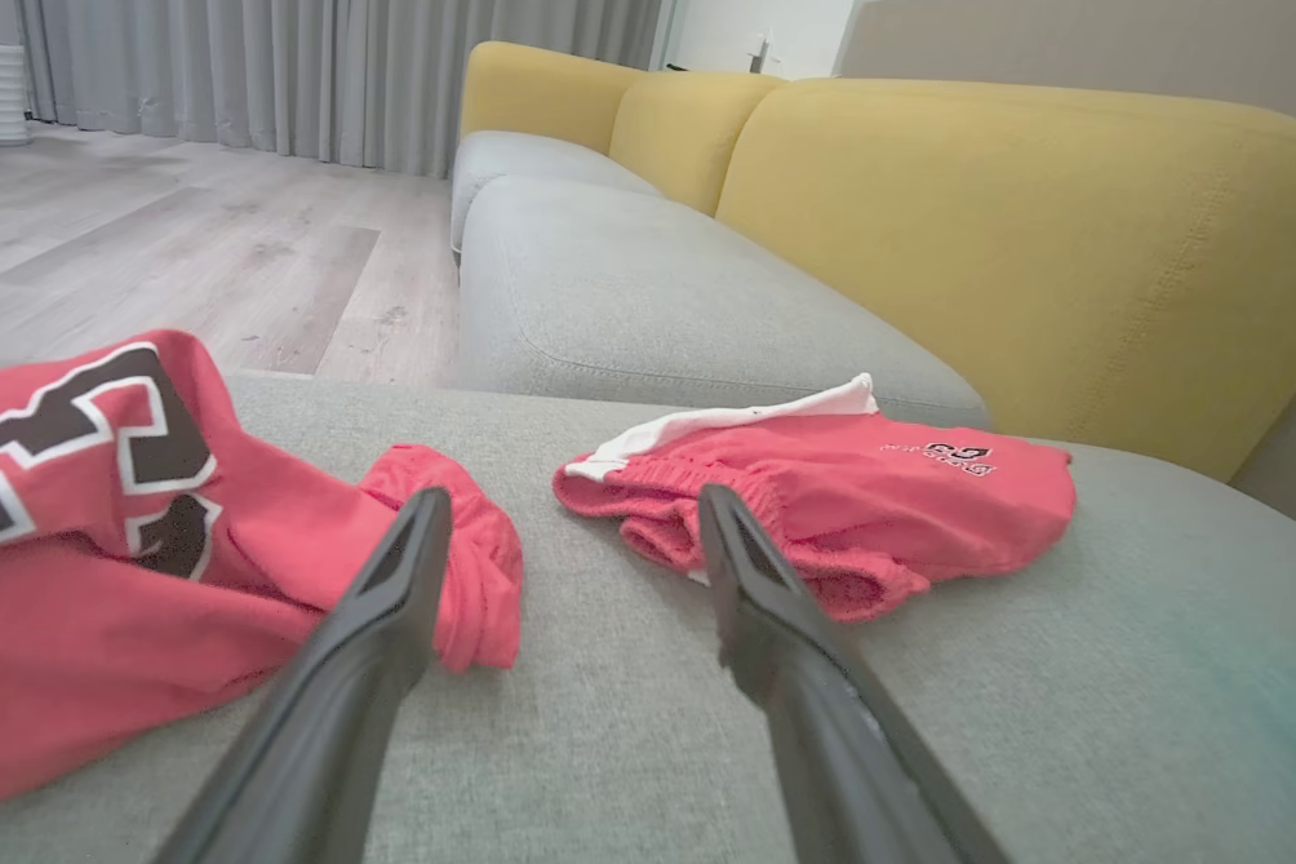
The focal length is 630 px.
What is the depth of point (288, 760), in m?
0.06
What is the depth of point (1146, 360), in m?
0.63
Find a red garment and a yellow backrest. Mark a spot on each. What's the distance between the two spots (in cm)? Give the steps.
Red garment: pixel (91, 552), depth ≈ 14.2 cm
Yellow backrest: pixel (1118, 244), depth ≈ 62.8 cm
Offset in the image plane ≈ 71.2 cm
Depth offset = 62.8 - 14.2 = 48.6 cm
Total distance = √(offset in the image plane² + depth offset²) = √(71.2² + 48.6²) = 86.2 cm
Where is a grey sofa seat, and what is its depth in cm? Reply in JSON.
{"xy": [630, 306], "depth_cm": 66.0}
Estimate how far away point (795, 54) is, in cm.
184.4
